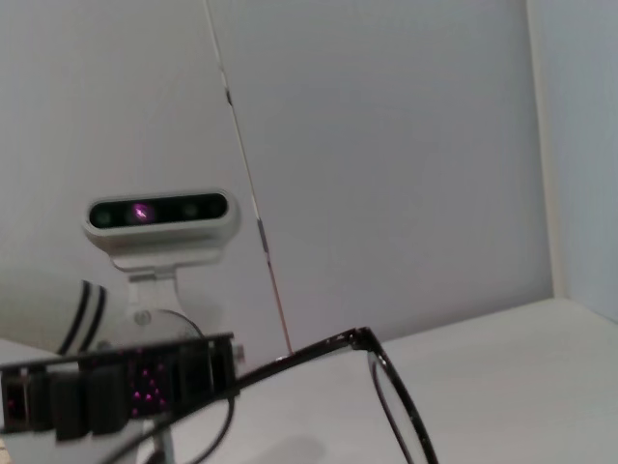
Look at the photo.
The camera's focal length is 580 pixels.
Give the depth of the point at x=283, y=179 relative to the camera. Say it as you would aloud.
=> seventy-eight centimetres
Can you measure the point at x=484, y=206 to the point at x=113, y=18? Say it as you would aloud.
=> fifty-four centimetres
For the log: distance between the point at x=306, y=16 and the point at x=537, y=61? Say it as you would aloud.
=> thirty-one centimetres
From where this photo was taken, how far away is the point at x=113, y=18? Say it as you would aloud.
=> sixty-nine centimetres
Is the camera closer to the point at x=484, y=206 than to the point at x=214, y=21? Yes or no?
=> no
